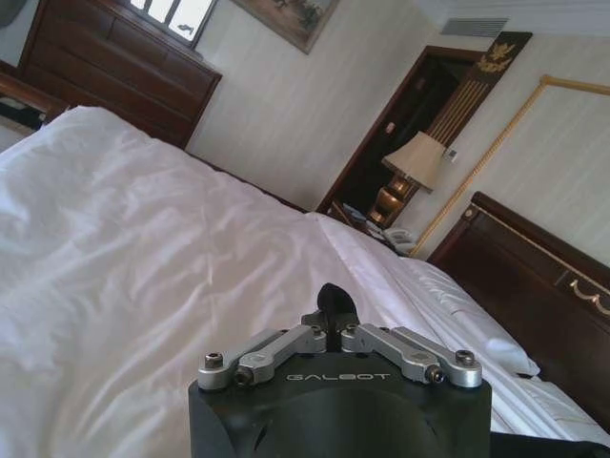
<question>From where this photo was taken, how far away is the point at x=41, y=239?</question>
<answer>Estimated at 656mm.</answer>
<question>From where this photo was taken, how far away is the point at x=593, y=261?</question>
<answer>Estimated at 1668mm.</answer>
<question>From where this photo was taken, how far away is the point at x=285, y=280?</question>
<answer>Estimated at 1080mm.</answer>
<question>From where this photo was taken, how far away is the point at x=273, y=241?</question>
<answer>Estimated at 1272mm.</answer>
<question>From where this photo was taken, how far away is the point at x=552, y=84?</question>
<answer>Estimated at 2243mm.</answer>
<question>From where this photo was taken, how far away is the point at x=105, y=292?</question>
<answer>Estimated at 642mm.</answer>
